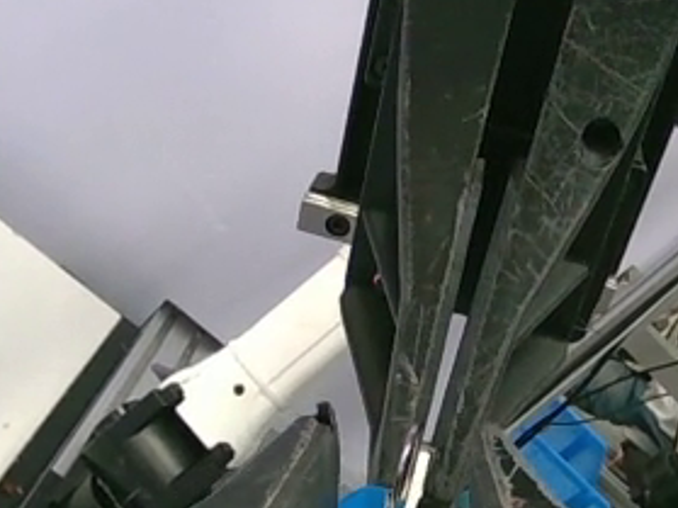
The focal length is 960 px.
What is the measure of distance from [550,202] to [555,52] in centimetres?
3.6

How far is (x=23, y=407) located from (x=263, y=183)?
277 millimetres

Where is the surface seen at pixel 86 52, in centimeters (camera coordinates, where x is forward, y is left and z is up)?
(82.5, 20.7, 16.5)

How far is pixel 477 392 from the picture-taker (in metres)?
0.167

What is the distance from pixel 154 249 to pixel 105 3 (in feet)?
0.707

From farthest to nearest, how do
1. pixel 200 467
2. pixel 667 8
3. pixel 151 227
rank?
pixel 151 227 > pixel 200 467 > pixel 667 8

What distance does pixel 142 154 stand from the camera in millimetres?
855

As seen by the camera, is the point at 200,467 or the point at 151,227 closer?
the point at 200,467

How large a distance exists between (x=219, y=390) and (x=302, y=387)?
0.049 meters

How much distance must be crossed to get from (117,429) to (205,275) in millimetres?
336

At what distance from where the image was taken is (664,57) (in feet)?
0.578

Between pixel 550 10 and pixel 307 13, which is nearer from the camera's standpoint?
pixel 550 10

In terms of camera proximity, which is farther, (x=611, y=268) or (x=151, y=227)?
(x=151, y=227)

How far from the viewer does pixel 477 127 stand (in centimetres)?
17.9

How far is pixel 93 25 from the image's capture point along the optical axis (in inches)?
32.08

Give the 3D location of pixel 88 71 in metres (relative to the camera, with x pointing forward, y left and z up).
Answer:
(0.832, 0.207, 0.150)

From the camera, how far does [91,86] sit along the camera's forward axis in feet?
2.745

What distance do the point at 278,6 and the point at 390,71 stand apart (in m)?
0.612

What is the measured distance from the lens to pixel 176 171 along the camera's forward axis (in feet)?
2.812

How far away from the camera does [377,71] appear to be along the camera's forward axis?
21.2 cm

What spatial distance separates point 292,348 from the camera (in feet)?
1.886

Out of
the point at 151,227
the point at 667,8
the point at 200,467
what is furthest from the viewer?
the point at 151,227

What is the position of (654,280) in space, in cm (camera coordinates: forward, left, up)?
(78.6, -26.6, -2.2)
